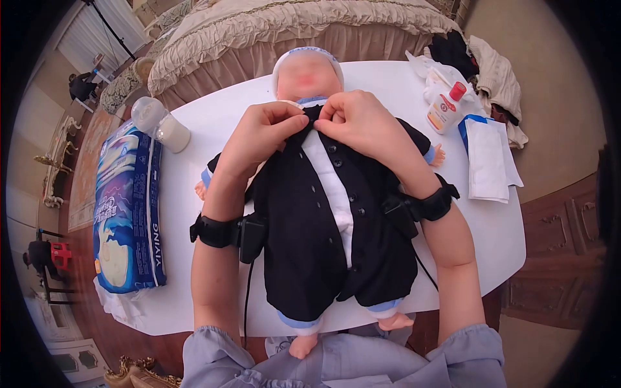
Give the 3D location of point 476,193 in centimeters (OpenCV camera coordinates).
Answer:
(30.4, -0.3, 26.8)

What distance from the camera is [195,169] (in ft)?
1.20

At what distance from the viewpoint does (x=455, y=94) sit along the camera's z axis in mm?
239

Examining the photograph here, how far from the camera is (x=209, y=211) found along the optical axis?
20.6 centimetres

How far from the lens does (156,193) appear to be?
0.33 m

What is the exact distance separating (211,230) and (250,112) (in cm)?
14.6

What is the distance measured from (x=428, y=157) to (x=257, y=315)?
0.41m

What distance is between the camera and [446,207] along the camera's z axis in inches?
7.72

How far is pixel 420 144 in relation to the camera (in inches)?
11.69

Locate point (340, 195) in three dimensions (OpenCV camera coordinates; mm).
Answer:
(34, 0, 229)

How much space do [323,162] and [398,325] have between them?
272 millimetres

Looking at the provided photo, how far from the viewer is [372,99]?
19.2 cm

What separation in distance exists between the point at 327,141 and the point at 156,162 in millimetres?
389

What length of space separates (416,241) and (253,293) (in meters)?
0.30

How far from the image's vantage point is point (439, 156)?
0.31 m

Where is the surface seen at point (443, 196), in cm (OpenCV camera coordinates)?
(14.9, 0.2, 18.7)

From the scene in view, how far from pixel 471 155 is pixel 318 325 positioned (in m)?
0.41

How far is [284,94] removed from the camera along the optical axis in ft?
0.92
